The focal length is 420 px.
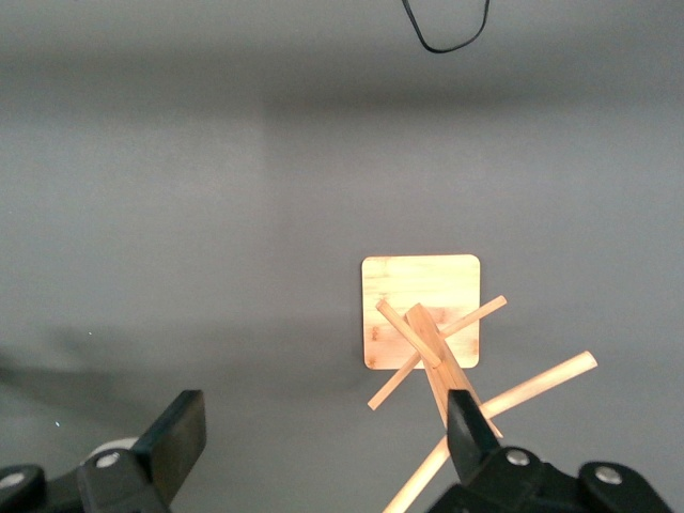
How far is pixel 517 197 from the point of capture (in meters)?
0.57

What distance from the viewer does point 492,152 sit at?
1.848 feet

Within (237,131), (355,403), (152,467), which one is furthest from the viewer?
(355,403)

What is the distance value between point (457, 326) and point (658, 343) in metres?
0.36

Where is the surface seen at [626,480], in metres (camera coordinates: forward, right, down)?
(0.092, 0.063, 0.050)

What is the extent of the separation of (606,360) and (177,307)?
627 millimetres

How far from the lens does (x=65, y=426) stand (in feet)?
2.08

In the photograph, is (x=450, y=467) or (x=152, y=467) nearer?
(x=152, y=467)

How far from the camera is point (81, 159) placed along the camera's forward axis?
1.924 feet

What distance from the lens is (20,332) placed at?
24.39 inches

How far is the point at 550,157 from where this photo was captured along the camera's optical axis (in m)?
0.56

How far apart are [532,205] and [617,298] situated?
7.11 inches

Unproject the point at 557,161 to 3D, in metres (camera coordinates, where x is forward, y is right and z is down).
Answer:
(0.561, 0.290, -0.131)

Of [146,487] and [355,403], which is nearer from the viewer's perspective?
[146,487]

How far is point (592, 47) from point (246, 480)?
31.14 inches

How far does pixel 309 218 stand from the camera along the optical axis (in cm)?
58.3

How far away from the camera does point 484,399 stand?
60.6cm

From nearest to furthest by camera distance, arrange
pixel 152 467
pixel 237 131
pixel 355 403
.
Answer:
pixel 152 467
pixel 237 131
pixel 355 403

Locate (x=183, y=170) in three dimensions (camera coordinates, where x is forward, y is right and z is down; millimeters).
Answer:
(583, -229, -124)

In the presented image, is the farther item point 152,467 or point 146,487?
point 152,467

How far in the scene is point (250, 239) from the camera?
59.0cm

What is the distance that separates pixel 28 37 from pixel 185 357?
1.637 feet

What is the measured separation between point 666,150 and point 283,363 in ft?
1.99
